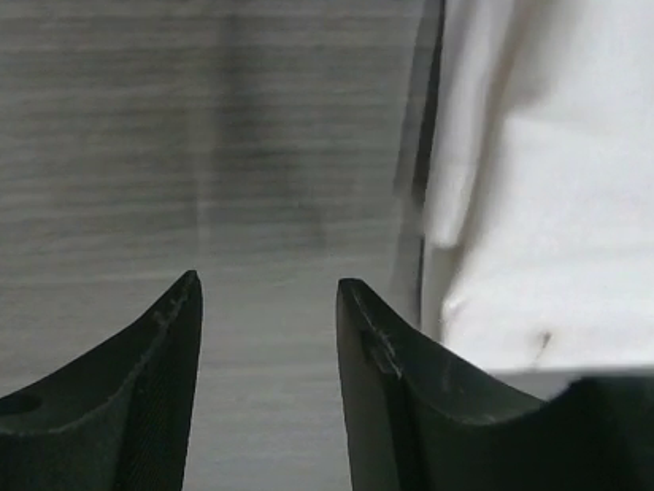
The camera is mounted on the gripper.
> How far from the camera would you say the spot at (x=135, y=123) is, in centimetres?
13.7 cm or so.
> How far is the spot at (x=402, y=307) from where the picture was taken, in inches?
That's 7.1 in.
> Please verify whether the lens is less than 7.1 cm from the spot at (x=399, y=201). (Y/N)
N
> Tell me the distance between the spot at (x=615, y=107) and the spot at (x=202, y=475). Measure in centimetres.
approx 16.8 cm
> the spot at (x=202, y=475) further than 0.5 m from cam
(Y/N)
N
